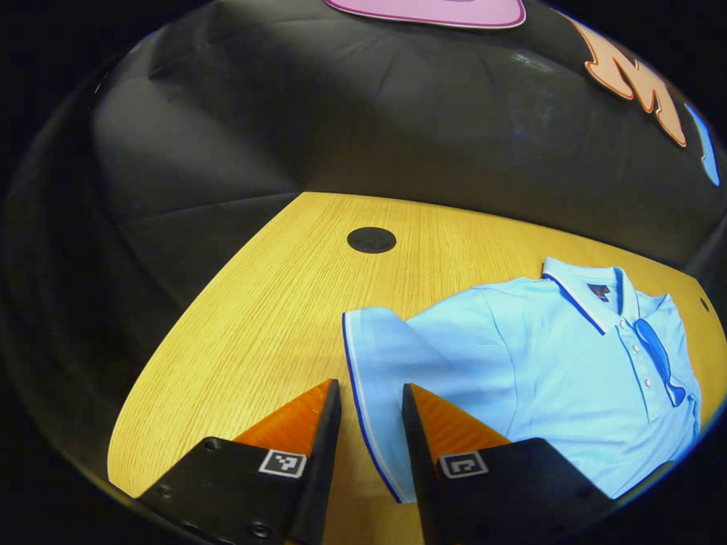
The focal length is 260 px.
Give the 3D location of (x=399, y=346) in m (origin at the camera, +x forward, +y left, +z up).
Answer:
(0.162, -0.024, -0.055)

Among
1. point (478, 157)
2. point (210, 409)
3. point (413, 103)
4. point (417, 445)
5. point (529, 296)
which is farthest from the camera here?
point (478, 157)

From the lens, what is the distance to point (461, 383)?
5.55 inches

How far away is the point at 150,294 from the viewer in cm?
41.5

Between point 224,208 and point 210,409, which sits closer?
point 210,409

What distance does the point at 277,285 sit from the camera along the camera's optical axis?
22.0cm

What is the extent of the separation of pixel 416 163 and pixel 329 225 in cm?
15.4

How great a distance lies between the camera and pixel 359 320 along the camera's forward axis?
17.6cm

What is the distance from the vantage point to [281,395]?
0.454 ft

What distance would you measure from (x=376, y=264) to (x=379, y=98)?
0.24 meters

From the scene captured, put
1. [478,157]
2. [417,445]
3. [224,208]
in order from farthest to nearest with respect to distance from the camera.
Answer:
[224,208], [478,157], [417,445]

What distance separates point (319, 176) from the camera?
36.2 centimetres

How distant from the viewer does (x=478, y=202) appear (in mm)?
345

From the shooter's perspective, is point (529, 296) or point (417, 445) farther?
point (529, 296)

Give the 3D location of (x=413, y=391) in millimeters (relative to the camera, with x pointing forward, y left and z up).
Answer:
(123, -26, -72)

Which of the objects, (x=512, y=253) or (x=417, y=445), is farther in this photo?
(x=512, y=253)

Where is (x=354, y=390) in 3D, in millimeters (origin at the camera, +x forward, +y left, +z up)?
(137, 6, -78)

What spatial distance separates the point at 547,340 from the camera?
168mm

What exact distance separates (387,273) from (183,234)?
38.3 cm

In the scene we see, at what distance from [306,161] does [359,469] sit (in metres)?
0.40

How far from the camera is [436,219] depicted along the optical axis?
33.4 centimetres

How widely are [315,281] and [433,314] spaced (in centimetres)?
10.5

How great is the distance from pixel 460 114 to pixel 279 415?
0.38 meters
